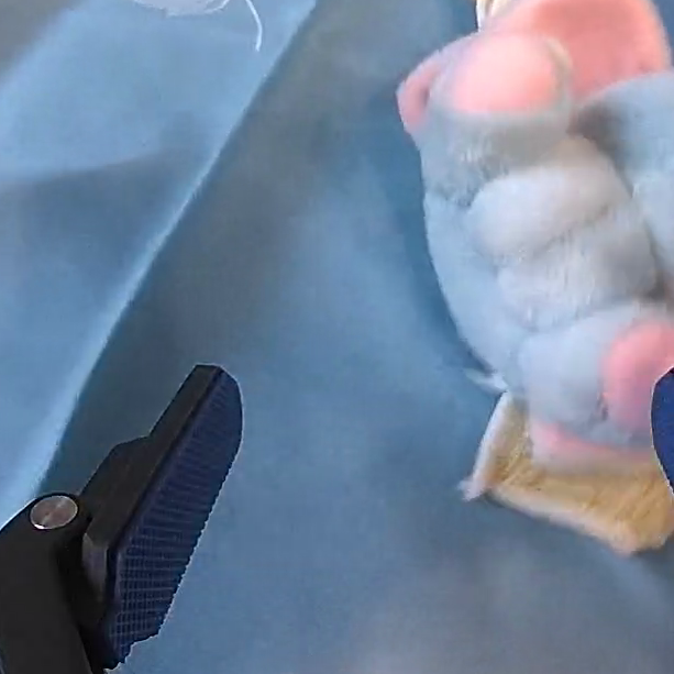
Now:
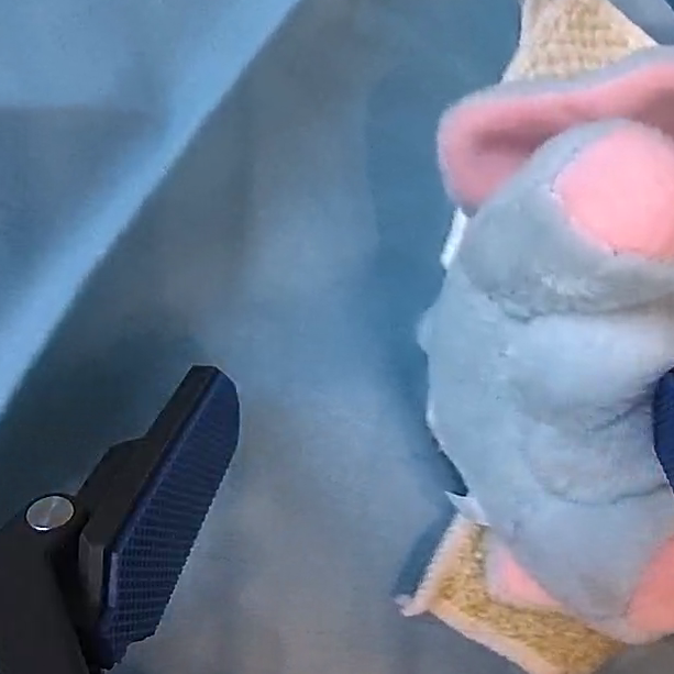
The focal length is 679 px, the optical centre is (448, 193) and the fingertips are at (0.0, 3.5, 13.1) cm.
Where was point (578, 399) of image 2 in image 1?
[516, 241]
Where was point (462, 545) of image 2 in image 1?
[507, 428]
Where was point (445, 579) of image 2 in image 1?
[498, 461]
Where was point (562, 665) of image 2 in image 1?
[629, 522]
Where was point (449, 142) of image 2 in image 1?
[405, 105]
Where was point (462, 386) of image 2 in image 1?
[455, 279]
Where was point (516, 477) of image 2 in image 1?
[504, 332]
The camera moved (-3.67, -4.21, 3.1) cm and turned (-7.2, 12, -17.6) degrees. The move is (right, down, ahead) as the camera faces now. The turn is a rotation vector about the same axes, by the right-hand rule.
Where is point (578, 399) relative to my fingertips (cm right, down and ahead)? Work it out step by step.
Match in image 1: (516, 241)
Lens distortion: small
Corrected for the turn = (516, 241) rotated by (7.2, -12, 17.6) degrees = (371, 153)
Disparity in y = 153 - 399 = -246 px
Pixels from centre = 153 - 193 = -40 px
Depth = (focal length * move down - pixels from centre * move ahead) / disparity = (679 * (-4.21) - (-40) * 3.1) / (-246) = (-2858.59 - (-124)) / (-246) = -2734.59 / (-246) = 11.1 cm
Right of the camera: about 2.2 cm
Down from the camera: about 3.5 cm
Offset = (right, down, depth) - fingertips = (2.2, 3.5, 11.1) - (0.0, 3.5, 13.1) = (2.2, 0.0, -2.0) cm
Between the fingers? maybe
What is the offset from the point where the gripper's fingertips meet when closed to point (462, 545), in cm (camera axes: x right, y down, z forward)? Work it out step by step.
Match in image 1: (507, 428)
Lens distortion: too large to triangulate
Estimated depth: about 13.0 cm
Right of the camera: about 0.3 cm
Down from the camera: about 7.5 cm
Offset = (right, down, depth) - fingertips = (0.3, 7.5, 13.0) - (0.0, 3.5, 13.1) = (0.3, 4.0, -0.1) cm
Between the fingers? no
